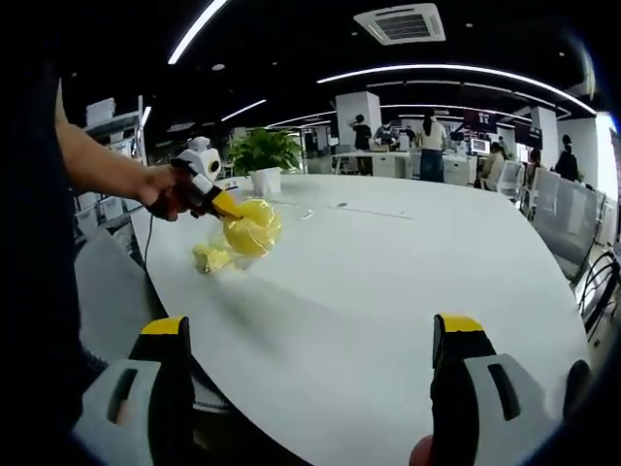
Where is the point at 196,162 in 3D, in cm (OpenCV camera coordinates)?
(-20.3, -11.8, 30.6)

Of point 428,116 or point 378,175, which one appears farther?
point 378,175

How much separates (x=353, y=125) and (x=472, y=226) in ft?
17.595

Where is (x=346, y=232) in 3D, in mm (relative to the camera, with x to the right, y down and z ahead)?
(87, 7, 508)

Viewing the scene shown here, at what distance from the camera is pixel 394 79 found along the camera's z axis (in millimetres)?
3924

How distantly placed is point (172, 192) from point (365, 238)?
16.46 inches

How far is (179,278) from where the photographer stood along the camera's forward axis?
36.1 cm

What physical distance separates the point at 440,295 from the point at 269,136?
0.912 m

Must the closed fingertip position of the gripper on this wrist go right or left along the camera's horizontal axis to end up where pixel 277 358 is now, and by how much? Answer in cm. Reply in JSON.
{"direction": "left", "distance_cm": 5.0}

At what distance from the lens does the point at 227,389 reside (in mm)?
152

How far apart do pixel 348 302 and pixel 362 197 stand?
23.71 inches

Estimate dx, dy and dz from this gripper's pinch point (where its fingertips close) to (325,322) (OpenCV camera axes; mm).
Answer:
(6, 65, 119)

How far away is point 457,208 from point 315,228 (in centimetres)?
53.8

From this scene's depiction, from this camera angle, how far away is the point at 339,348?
0.675 feet

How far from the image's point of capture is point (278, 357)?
197 millimetres

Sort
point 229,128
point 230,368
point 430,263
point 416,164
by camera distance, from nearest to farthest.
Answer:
point 230,368
point 430,263
point 416,164
point 229,128

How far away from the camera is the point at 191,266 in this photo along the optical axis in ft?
1.327

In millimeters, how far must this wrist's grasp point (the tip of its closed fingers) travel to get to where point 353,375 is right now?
107

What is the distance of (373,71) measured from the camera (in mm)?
3130

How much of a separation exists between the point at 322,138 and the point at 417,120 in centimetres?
320.6

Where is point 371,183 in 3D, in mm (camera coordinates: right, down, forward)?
(325, -258, 1075)

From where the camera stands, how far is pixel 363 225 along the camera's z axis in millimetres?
540

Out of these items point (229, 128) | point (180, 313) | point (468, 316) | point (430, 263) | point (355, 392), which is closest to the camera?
point (355, 392)

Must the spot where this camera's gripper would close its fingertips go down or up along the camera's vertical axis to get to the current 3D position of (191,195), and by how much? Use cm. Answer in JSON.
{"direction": "up", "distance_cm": 11.1}

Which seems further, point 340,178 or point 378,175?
point 378,175

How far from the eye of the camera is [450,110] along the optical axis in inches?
172.78

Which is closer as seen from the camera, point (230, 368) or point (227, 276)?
point (230, 368)
